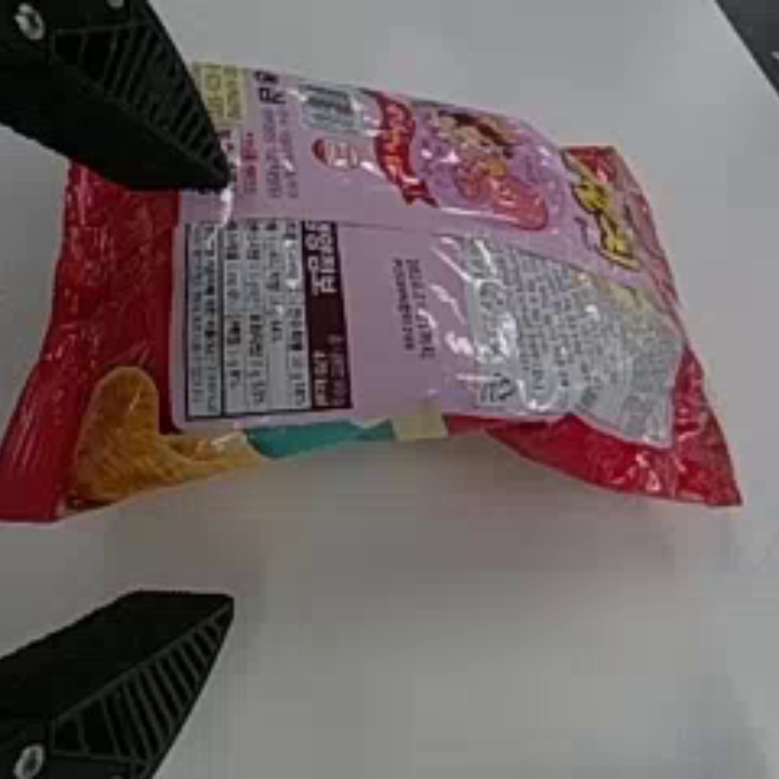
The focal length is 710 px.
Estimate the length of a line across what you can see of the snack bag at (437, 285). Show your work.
Real size ≈ 21.4 cm
Edge pixels: (58, 295), (674, 280)
Size in the image = √((674 − 58)² + (295 − 280)²) = 616 px
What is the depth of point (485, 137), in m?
0.25
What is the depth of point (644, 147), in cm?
42.3
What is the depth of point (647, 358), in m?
0.24
